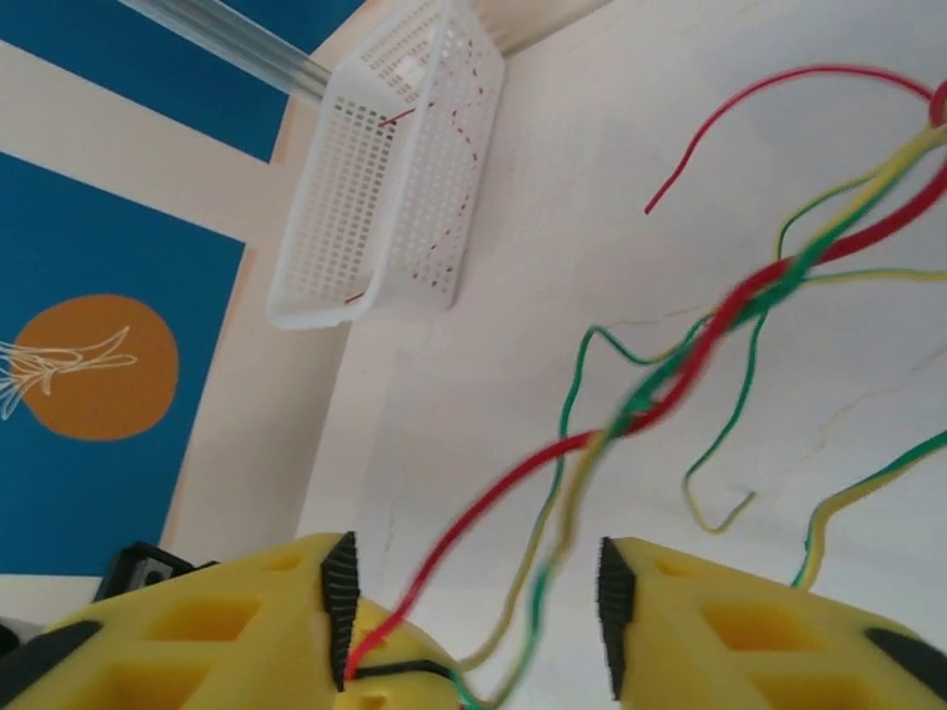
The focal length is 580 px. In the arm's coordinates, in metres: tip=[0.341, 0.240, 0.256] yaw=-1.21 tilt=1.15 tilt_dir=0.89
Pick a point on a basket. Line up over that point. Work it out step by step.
Basket: pixel (392, 218)
Where the gripper would land: (919, 604)
Error right in the image ≈ -0.254 m
Error up in the image ≈ 0.290 m
Image right, in the arm's axes = (cos(yaw), sin(yaw)) = (cos(-1.21), sin(-1.21)) = (0.353, -0.936)
Image up, in the arm's axes = (-sin(yaw), cos(yaw)) = (0.936, 0.353)
Move = error right * image right + error up * image up = -0.254 * (0.353, -0.936) + 0.290 * (0.936, 0.353) = (0.182, 0.340) m
Target = tip + move = (0.341, 0.240) + (0.182, 0.340) = (0.523, 0.580) m
Distance to move = sqrt(0.182^2 + 0.340^2) = 0.386 m
Lined up before moving (within 0.02 m)? 0.386 >= 0.02, so no
